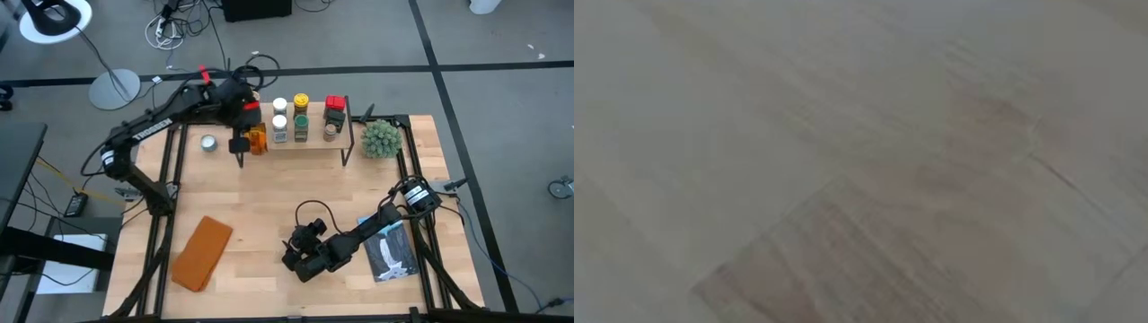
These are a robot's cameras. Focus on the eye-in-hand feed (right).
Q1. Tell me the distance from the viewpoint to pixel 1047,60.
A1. Its depth is about 18.6 cm.

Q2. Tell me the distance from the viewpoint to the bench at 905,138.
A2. Its depth is about 16.8 cm.

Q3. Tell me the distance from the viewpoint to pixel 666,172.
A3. Its depth is about 15.9 cm.

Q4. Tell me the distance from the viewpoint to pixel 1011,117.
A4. Its depth is about 17.3 cm.

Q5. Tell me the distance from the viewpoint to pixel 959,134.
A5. Its depth is about 16.9 cm.

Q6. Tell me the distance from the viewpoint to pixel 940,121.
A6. Its depth is about 17.1 cm.

